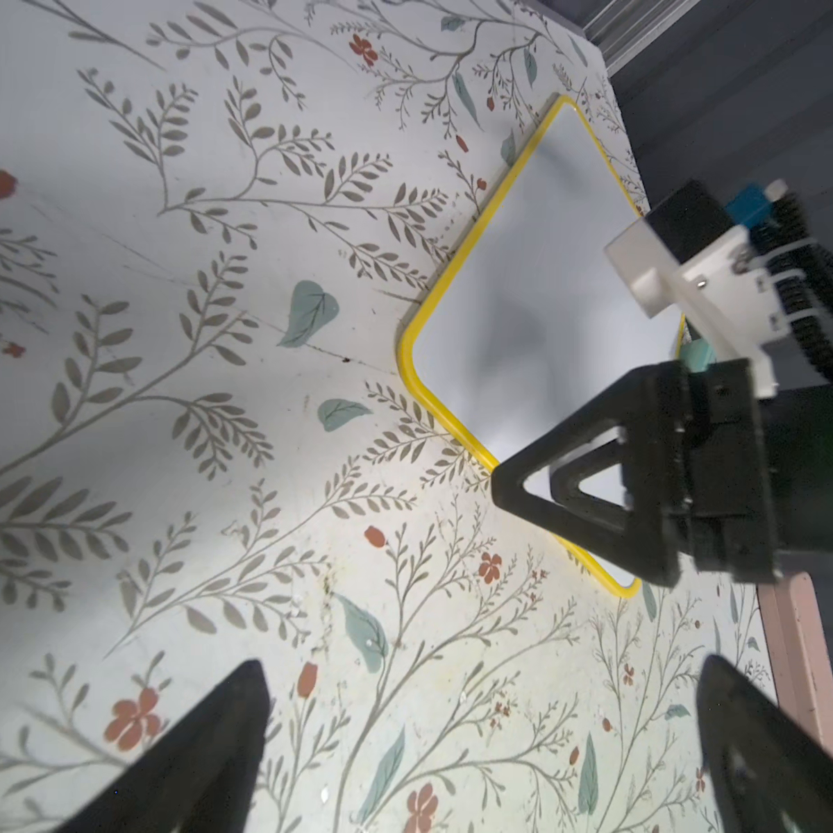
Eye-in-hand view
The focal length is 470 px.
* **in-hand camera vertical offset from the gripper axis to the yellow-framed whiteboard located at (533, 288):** up 23 mm
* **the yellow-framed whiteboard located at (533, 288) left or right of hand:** right
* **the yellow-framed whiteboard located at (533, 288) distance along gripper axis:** 231 mm
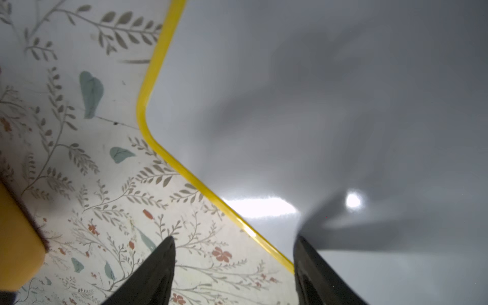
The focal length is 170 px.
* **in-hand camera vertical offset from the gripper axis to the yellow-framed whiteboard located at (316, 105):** up 71 mm
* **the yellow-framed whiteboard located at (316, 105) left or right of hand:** right
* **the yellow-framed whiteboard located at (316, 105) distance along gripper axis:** 11 mm
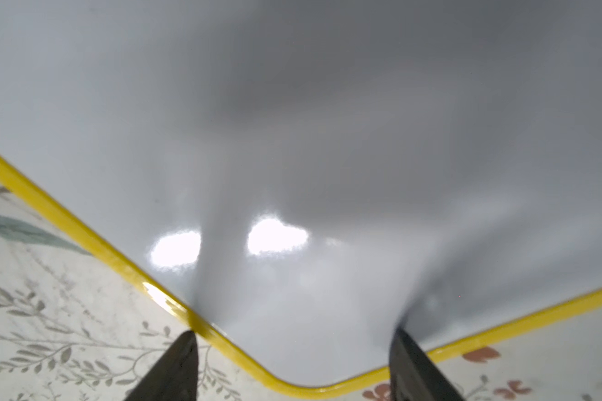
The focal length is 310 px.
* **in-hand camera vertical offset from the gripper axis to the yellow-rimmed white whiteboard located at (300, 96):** up 73 mm
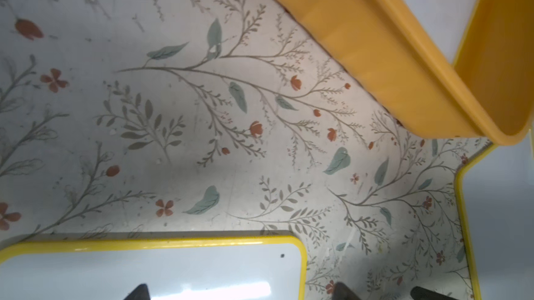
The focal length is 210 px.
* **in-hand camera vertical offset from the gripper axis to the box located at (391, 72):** up 83 mm
